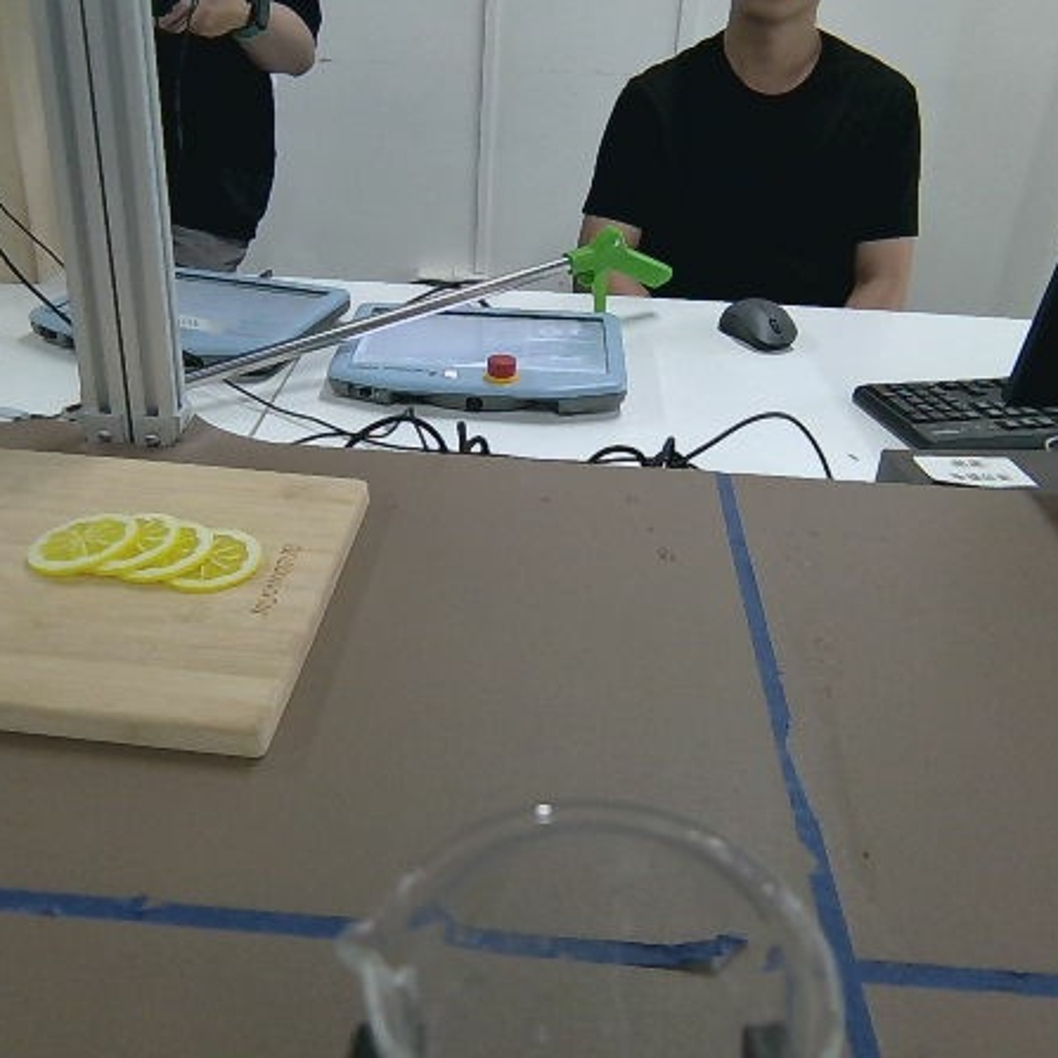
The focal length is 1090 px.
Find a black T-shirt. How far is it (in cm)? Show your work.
Location: (753, 192)
Edges: (596, 161), (916, 173)
Apparent size = sqrt((916 - 596)^2 + (173 - 161)^2) = 320 px
Physical size: about 46.4 cm
Distance from the camera = focal length * physical size / apparent size = 1090 * 46.4 / 320 = 158.1 cm
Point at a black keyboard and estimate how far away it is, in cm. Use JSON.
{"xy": [947, 413], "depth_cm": 106.9}
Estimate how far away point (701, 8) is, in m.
2.37
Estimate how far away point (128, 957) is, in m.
0.40
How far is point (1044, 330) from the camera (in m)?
0.75
